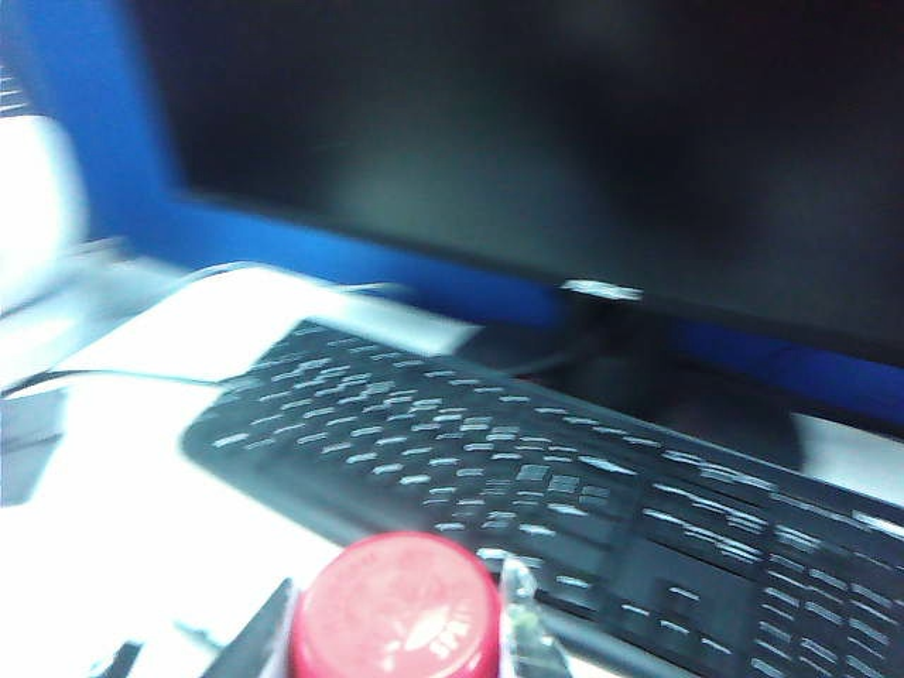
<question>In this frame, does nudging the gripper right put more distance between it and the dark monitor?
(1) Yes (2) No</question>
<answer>2</answer>
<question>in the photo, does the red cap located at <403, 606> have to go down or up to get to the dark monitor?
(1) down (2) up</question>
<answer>2</answer>
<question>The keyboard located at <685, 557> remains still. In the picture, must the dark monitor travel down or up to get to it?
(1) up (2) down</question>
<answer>2</answer>
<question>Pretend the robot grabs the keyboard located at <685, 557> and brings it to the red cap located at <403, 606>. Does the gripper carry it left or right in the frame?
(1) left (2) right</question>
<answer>1</answer>
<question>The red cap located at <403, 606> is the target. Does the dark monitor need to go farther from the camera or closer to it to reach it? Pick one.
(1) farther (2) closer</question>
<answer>2</answer>
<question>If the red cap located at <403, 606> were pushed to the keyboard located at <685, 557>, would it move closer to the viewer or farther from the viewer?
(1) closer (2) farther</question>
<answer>2</answer>
